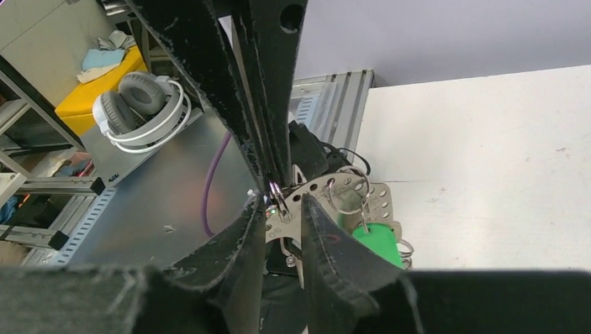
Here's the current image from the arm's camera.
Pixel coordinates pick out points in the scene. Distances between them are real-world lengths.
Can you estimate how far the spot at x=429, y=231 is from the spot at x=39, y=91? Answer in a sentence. Between the spot at x=39, y=91 and the spot at x=429, y=231, the distance is 256.8 cm.
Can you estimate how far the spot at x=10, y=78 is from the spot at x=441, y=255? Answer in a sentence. Between the spot at x=441, y=255 and the spot at x=10, y=78, the distance is 258.9 cm.
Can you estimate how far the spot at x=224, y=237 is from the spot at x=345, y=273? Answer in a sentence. Between the spot at x=345, y=273 and the spot at x=224, y=237, the distance is 3.9 cm.
